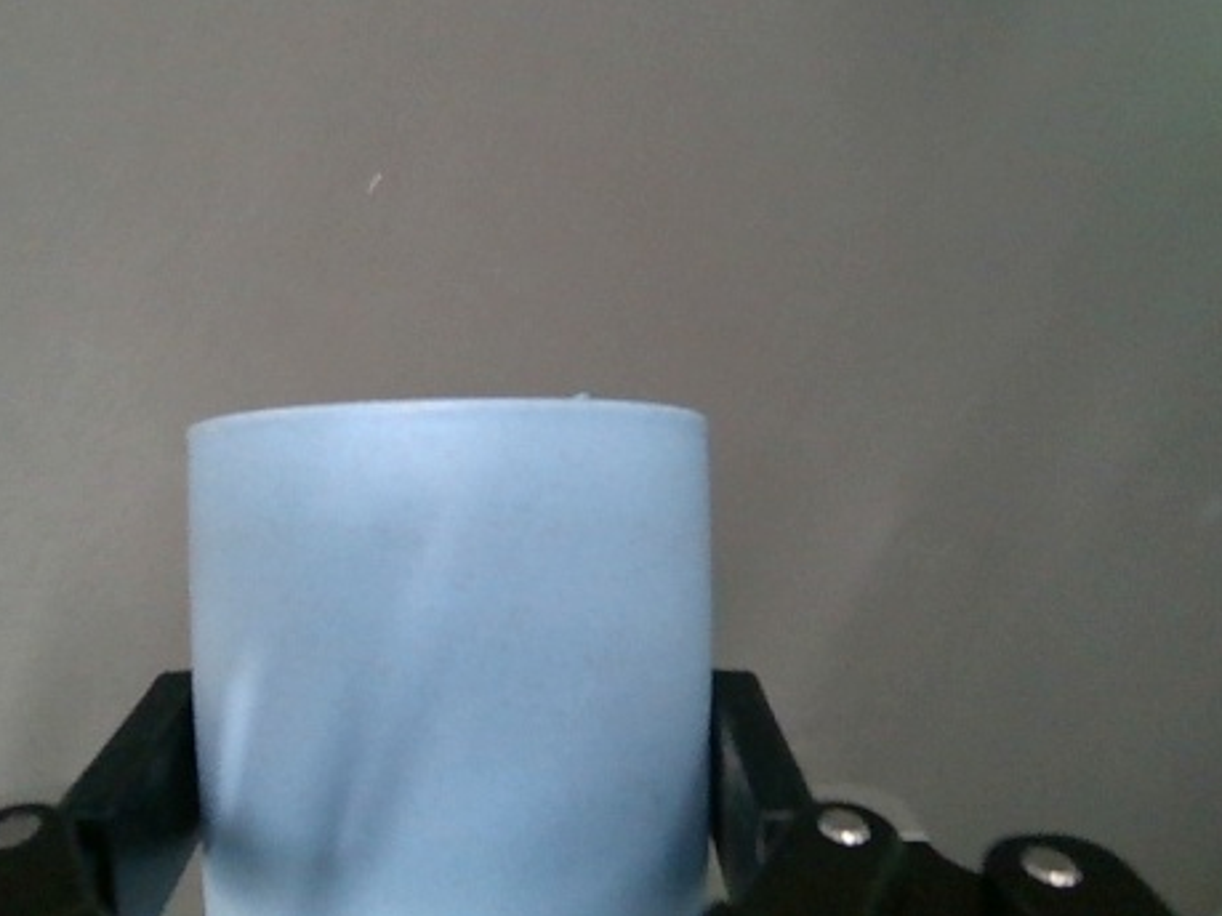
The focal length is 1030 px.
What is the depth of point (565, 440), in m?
0.116
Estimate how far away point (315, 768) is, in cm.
11.7
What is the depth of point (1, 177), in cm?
51.9
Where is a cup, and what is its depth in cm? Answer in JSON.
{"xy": [453, 595], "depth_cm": 11.3}
